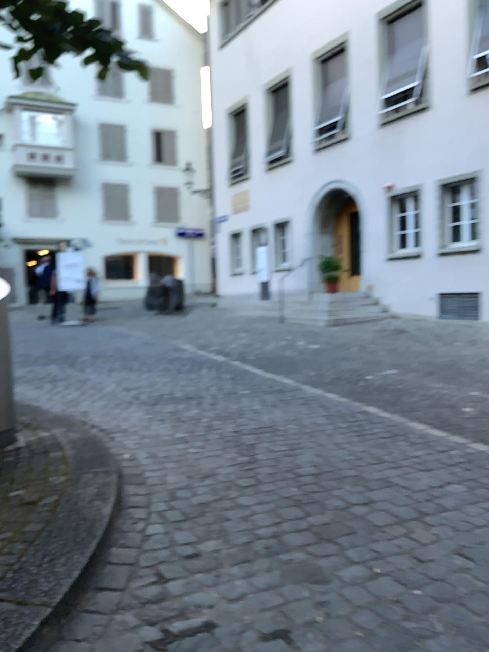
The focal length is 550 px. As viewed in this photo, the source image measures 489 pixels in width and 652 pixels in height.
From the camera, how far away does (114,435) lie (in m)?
4.10

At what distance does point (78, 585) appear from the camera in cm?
213

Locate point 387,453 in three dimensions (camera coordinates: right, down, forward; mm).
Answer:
(1062, 995, 4094)

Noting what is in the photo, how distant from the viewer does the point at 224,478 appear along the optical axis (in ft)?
11.3

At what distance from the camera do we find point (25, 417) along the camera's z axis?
425 centimetres

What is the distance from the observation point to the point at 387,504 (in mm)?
3146

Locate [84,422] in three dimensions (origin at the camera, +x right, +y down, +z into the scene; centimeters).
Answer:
(-123, 80, 428)

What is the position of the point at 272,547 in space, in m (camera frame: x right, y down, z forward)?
(0.14, 1.07, 2.59)

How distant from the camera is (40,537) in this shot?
2377mm

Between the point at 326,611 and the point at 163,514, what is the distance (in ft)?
3.47

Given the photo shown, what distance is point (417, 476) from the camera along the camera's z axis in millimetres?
3637

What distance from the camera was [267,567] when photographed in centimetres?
240

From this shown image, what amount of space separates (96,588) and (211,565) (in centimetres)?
50

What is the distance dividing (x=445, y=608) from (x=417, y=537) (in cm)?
59

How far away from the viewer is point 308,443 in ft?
14.0
